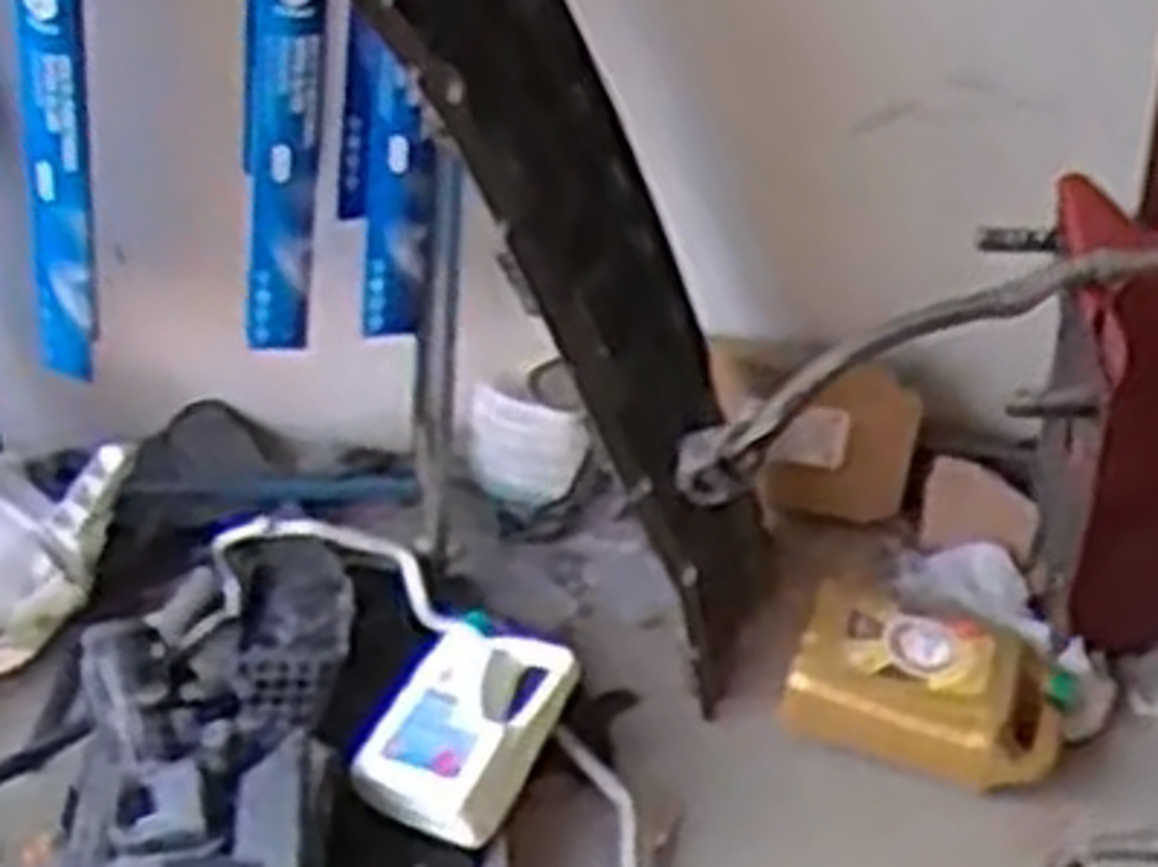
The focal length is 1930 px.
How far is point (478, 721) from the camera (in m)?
1.86
